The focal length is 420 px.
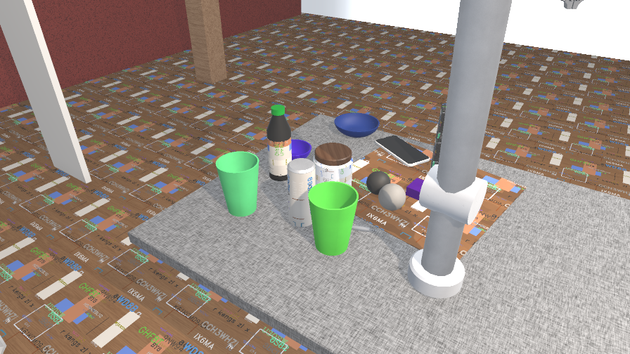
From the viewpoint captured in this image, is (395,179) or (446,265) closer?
(446,265)

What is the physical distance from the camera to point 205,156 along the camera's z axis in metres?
2.54

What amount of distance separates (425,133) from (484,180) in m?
2.30

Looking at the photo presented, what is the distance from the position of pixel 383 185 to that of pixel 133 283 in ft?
4.04

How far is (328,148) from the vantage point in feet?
2.94

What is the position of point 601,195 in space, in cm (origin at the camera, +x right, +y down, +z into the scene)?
(64.0, 4.2, 93.9)

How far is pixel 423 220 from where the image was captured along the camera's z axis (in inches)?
33.78

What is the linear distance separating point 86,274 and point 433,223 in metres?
1.58

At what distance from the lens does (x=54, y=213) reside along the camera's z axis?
6.750ft

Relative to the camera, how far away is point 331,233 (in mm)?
732

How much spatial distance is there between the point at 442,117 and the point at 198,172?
5.762 ft

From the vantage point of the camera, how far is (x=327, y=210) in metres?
0.70

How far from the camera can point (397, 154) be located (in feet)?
3.51

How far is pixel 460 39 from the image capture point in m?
0.47

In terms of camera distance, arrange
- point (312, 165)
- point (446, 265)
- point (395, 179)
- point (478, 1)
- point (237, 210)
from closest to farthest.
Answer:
1. point (478, 1)
2. point (446, 265)
3. point (312, 165)
4. point (237, 210)
5. point (395, 179)

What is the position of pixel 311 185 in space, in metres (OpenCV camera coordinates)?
(-0.006, 0.015, 0.788)

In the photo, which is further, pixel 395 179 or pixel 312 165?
pixel 395 179

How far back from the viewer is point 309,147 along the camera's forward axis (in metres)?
1.06

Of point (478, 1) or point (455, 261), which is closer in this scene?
point (478, 1)

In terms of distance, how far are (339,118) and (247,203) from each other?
1.555 feet

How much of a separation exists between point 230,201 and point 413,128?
2.25 meters

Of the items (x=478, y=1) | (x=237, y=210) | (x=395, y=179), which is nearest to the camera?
(x=478, y=1)

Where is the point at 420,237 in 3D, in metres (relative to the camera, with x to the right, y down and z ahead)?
(0.204, 0.116, 0.814)
